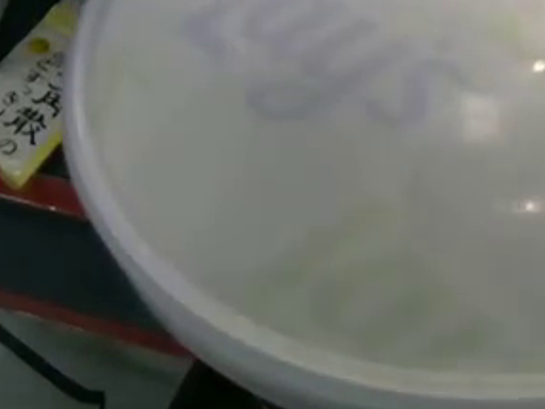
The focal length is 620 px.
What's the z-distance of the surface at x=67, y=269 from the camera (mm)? About 1066 mm
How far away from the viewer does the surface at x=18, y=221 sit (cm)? About 110.7 cm
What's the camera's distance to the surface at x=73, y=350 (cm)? About 109.5 cm
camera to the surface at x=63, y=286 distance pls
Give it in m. About 1.058 m
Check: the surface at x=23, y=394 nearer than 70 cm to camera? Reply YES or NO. NO
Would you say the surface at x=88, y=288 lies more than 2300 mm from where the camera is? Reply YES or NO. NO
